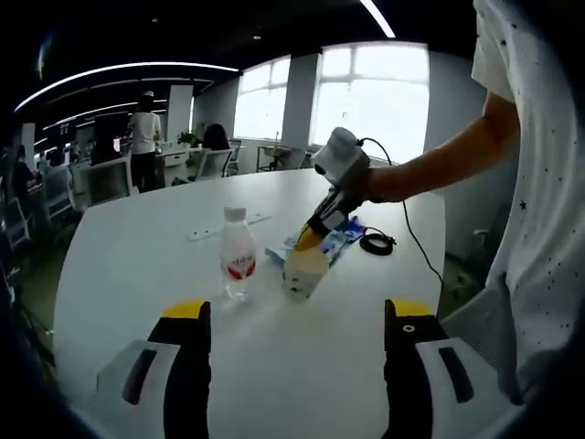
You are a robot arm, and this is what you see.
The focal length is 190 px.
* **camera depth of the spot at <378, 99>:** 81.3 in
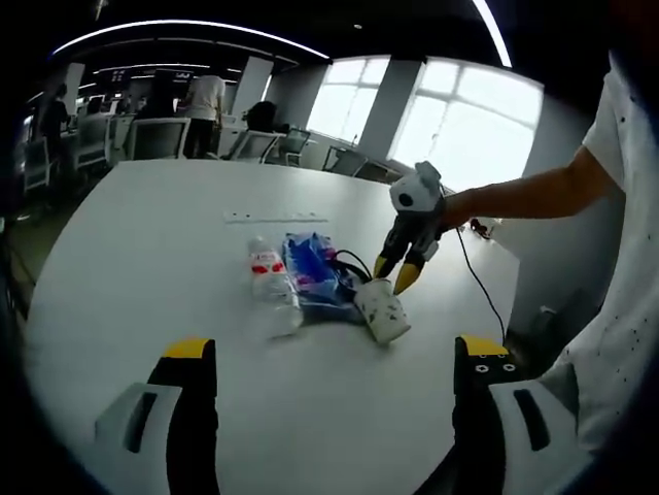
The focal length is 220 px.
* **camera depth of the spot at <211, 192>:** 21.7 in
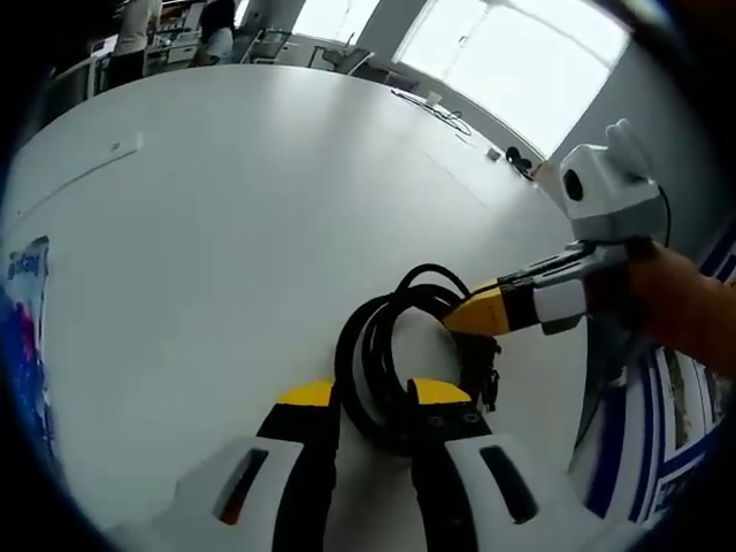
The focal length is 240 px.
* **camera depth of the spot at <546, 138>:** 51.5 in
